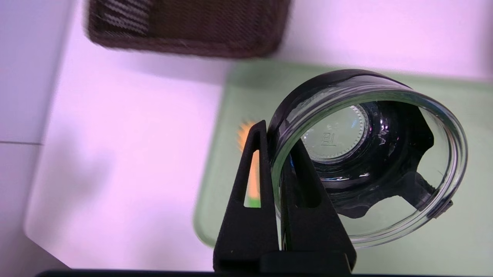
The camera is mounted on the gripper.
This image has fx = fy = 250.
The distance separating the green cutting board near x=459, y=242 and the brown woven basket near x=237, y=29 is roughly 14.4 inches.
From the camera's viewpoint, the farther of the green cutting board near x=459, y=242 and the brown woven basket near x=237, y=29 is the brown woven basket.
